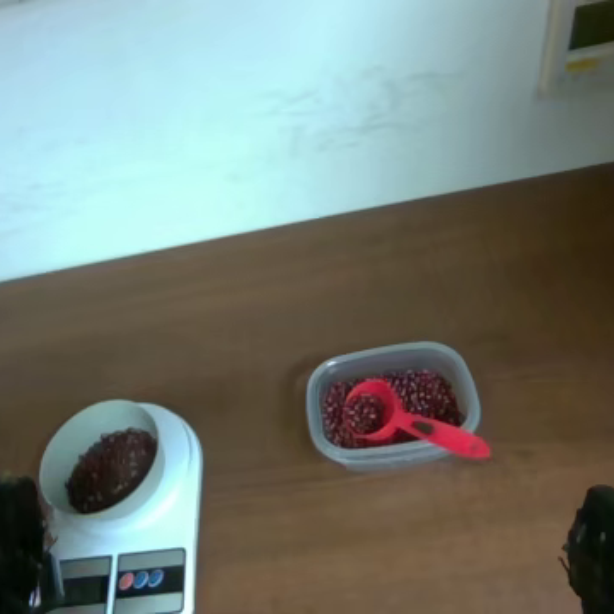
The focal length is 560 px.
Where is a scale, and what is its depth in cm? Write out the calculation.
Position in the image: (123, 551)
Endpoints: (52, 507), (198, 507)
Apparent span = 198 - 52 = 146 px
Physical span ~ 13.5 cm
Depth = focal length * physical span / apparent span = 560 * 13.5 / 146 = 51.8 cm
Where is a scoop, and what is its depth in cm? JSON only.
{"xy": [446, 435], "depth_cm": 48.9}
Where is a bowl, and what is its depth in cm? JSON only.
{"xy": [111, 417], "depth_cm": 58.0}
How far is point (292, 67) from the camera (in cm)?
67.2
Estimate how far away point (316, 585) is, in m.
0.505
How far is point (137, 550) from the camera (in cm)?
52.9
